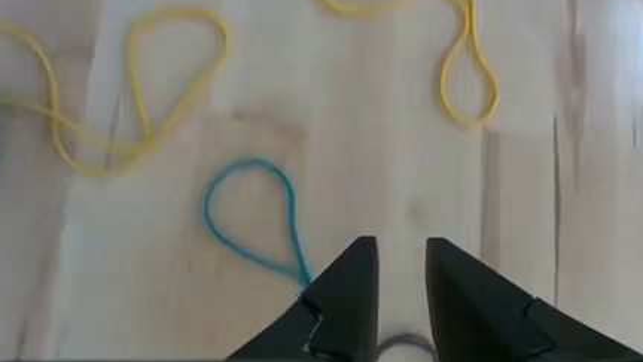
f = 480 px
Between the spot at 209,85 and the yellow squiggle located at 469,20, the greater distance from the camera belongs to the yellow squiggle located at 469,20.
